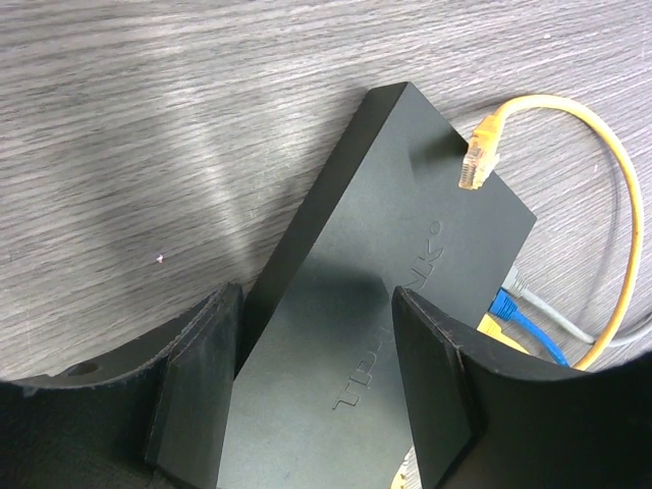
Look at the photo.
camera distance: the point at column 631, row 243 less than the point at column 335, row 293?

no

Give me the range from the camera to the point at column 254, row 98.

0.140 m

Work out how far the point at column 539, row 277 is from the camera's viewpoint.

0.242 m

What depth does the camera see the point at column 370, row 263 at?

0.148 m

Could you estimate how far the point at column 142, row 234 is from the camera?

0.133 m

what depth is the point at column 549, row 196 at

0.229 m

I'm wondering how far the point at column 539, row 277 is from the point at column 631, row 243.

0.100 m

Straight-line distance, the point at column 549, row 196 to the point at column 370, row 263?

0.143 m

